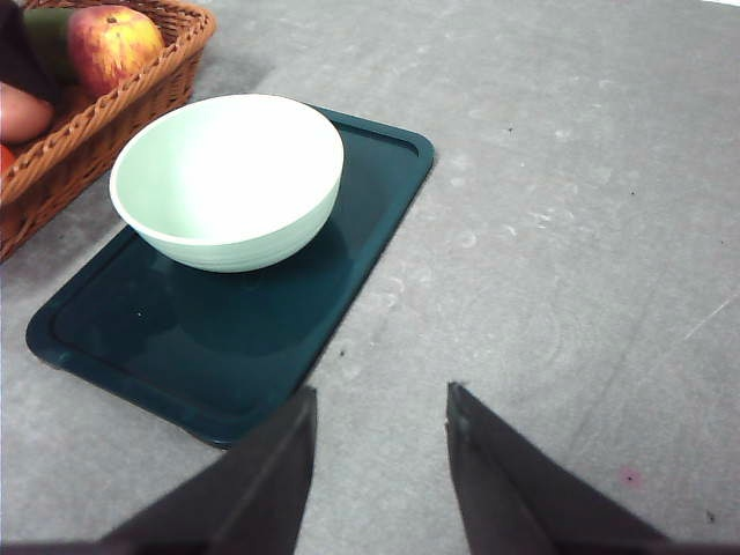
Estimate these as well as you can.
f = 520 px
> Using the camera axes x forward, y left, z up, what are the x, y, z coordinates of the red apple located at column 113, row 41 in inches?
(14.6, 7.4, 6.6)
